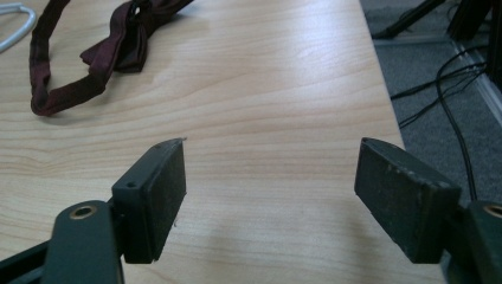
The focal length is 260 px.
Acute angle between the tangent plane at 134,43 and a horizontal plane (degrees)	14
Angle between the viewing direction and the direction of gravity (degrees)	37
